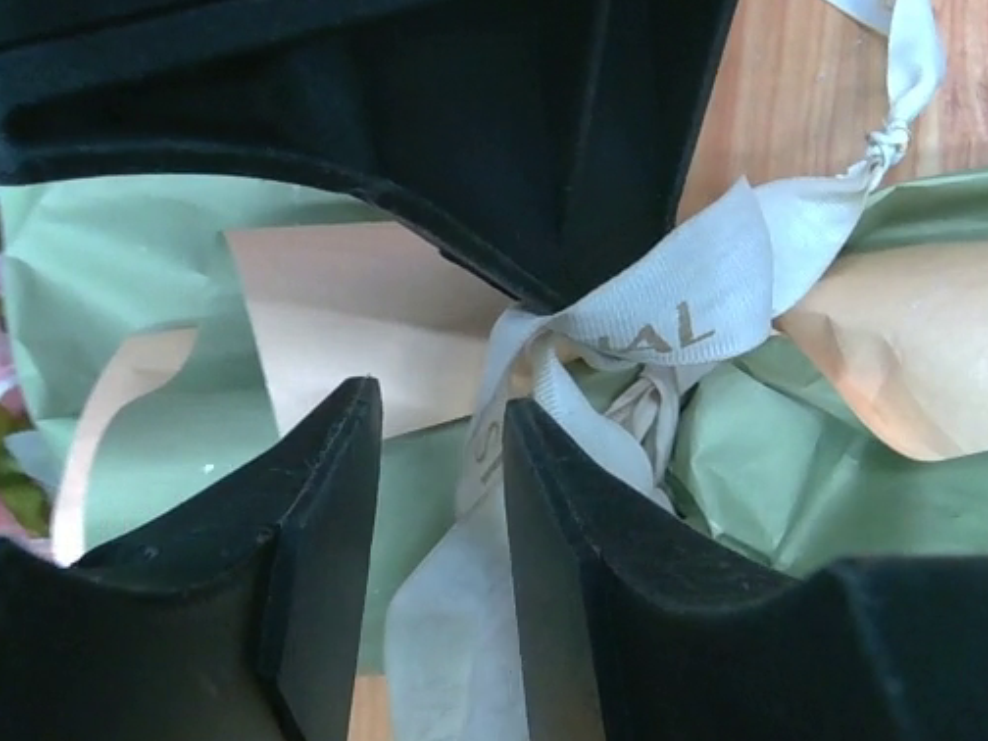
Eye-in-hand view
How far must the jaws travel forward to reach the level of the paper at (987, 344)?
15 mm.
